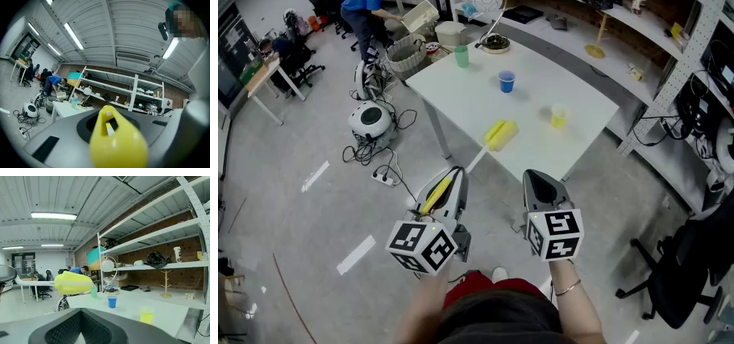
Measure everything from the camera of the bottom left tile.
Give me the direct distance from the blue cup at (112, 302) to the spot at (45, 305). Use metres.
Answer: The distance is about 2.60 m.
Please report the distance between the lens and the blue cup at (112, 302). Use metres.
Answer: Estimated at 0.52 m.
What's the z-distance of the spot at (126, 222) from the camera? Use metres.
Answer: Its depth is about 1.58 m.
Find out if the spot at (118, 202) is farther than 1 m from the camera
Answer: yes
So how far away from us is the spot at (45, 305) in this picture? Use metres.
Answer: 1.91 m or so.
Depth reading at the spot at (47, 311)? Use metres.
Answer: Estimated at 1.58 m.
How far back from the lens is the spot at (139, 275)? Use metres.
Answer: 2.00 m from the camera.
